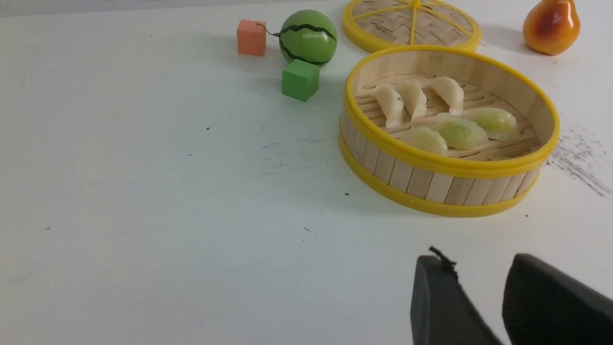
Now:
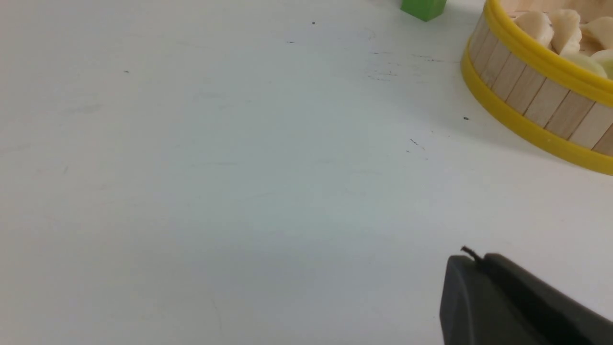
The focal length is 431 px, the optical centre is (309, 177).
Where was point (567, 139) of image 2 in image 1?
[423, 198]
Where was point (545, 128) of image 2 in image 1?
[406, 193]
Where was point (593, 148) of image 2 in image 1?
[444, 202]
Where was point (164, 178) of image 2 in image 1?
[104, 328]
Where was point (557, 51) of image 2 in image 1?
[409, 119]
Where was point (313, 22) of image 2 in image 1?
[208, 127]
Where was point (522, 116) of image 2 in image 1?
[387, 185]
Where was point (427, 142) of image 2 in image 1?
[318, 227]
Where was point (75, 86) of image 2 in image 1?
[6, 256]
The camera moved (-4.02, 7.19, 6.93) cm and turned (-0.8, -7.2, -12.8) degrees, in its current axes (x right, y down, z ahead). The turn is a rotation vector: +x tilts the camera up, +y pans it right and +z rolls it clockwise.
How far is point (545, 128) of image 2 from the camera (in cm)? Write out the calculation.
Same point in image 1: (406, 193)
Lens distortion: small
With the camera's turn undone = (406, 193) rotated by (0.8, 7.2, 12.8) degrees = (459, 216)
Shift in y = 216 − 128 = 88 px
Pixels from centre = 216 − 177 = 39 px
Depth = (focal length × move down − pixels from centre × move ahead) ÷ shift = (431 × 7.19 − 39 × 6.93) ÷ 88 = (3098.89 − 270.27) ÷ 88 = 2828.62 ÷ 88 = 32.1 cm
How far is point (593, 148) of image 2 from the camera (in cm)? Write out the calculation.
Same point in image 1: (444, 202)
Lens distortion: small
With the camera's turn undone = (444, 202) rotated by (0.8, 7.2, 12.8) degrees = (497, 234)
Shift in x = 497 − 593 = -96 px
Pixels from centre = 497 − 309 = 188 px
Depth = (focal length × move right − pixels from centre × move ahead) ÷ shift = (431 × (-4.02) − 188 × 6.93) ÷ (-96) = (-1732.62 − 1302.84) ÷ (-96) = -3035.46 ÷ (-96) = 31.6 cm
